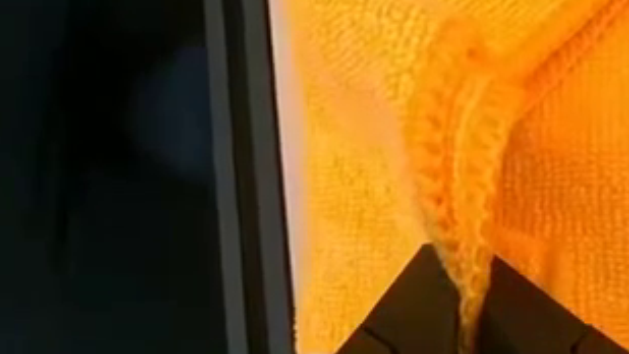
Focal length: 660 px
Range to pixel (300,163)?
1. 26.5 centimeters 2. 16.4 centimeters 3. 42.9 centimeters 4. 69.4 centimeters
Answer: 2.
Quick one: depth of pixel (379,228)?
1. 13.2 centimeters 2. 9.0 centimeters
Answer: 1.
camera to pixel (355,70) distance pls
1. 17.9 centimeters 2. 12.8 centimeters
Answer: 2.
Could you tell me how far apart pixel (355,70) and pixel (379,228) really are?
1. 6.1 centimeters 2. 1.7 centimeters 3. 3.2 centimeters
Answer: 3.
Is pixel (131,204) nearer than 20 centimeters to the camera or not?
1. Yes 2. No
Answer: 2.
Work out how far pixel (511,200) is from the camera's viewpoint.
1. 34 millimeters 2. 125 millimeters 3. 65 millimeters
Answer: 2.
